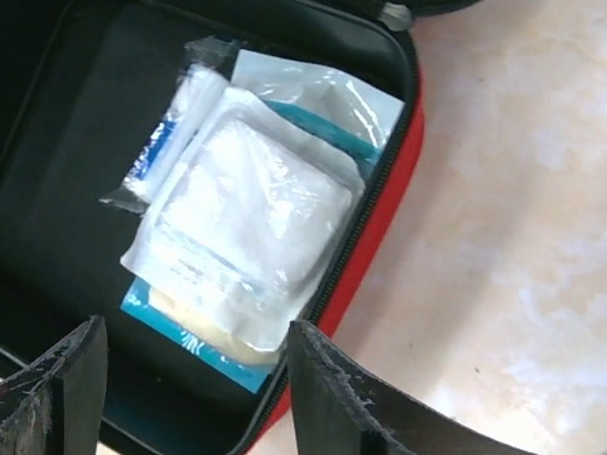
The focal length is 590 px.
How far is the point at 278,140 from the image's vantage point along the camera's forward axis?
0.30 metres

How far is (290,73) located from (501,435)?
21.7 cm

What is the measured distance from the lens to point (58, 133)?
37.0cm

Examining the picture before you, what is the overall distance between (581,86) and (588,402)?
15.8cm

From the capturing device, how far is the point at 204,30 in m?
0.35

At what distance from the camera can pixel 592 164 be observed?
1.048ft

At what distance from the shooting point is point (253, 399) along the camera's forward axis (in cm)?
32.9

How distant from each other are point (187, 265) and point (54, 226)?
121 mm

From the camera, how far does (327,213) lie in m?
0.29

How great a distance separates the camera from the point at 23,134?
375 millimetres

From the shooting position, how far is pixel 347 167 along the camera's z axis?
1.002 ft

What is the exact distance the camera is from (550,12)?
329 mm

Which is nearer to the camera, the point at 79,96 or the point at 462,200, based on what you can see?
the point at 462,200

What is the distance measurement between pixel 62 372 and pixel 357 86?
24.8 cm

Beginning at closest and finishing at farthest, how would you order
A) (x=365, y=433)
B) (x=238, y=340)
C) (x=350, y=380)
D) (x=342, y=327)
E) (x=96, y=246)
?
(x=365, y=433) → (x=350, y=380) → (x=238, y=340) → (x=342, y=327) → (x=96, y=246)

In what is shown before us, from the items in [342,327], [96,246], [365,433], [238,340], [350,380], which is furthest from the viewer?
[96,246]

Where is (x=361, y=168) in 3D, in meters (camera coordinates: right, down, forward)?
(0.028, -0.030, 0.315)

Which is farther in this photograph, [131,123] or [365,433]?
[131,123]

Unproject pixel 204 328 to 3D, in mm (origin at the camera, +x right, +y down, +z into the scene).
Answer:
(-53, 54, 310)

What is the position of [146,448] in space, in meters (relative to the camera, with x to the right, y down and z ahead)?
(-0.072, 0.102, 0.262)

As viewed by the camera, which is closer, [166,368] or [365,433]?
[365,433]

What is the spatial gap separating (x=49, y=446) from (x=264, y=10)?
0.26 metres

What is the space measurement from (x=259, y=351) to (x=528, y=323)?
0.14 metres
